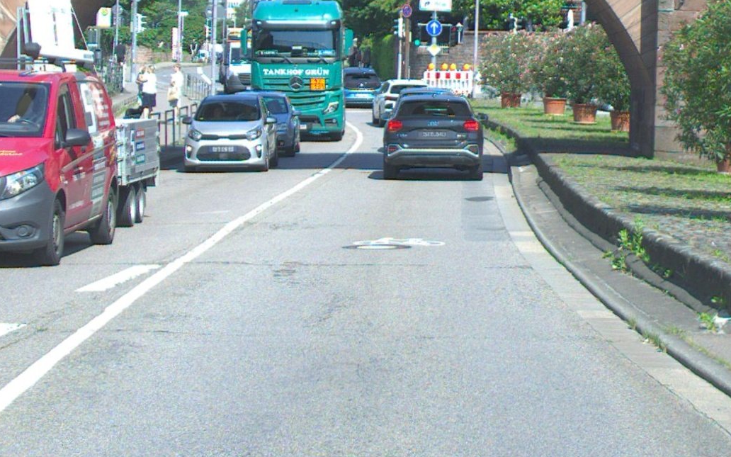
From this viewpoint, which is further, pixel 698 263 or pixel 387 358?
pixel 698 263

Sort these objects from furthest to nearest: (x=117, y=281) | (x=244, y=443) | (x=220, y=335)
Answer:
(x=117, y=281)
(x=220, y=335)
(x=244, y=443)

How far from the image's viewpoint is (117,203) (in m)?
25.2

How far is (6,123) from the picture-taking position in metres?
23.8

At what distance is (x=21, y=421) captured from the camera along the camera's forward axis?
39.5 ft

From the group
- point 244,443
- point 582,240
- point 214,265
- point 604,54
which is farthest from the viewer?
point 604,54

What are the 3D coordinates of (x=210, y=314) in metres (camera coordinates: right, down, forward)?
(-1.15, 0.63, 17.94)

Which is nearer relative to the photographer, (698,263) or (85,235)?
(698,263)

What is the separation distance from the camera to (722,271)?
1805cm

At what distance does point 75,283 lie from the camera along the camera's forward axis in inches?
818

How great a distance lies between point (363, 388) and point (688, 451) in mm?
2912

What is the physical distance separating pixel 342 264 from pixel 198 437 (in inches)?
434

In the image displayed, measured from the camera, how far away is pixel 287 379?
46.2ft

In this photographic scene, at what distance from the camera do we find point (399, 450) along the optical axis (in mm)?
11151

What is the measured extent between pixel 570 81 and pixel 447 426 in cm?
6399

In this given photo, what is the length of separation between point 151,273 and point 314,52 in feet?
139

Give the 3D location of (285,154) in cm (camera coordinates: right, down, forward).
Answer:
(-154, -140, 4647)

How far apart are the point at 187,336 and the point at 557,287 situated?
17.0 feet

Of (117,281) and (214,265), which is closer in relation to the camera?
(117,281)

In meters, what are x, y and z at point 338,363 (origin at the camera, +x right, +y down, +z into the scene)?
(-0.16, 0.81, 14.83)

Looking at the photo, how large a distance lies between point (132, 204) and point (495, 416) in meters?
14.1

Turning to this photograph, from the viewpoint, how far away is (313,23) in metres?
63.9

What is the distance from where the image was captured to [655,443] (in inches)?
450
